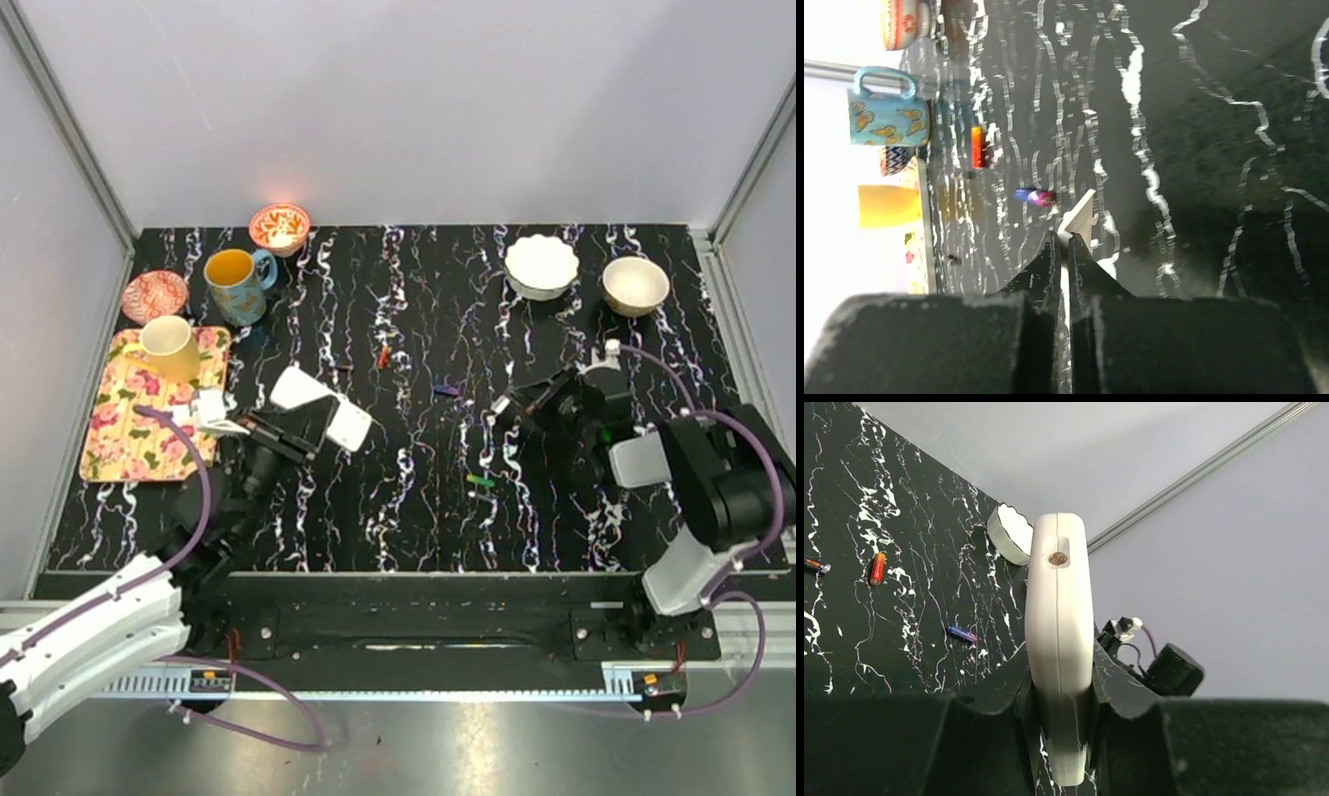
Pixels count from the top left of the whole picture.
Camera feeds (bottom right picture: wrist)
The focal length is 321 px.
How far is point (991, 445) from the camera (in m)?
0.639
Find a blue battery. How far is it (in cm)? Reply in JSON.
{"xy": [961, 634], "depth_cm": 42.1}
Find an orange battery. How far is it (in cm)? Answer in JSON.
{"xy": [877, 567], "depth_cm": 36.2}
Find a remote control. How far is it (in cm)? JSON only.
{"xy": [1059, 608], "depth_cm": 7.7}
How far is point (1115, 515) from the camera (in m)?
0.960
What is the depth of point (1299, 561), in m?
0.726
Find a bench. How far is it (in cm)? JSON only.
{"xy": [927, 517], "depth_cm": 50.3}
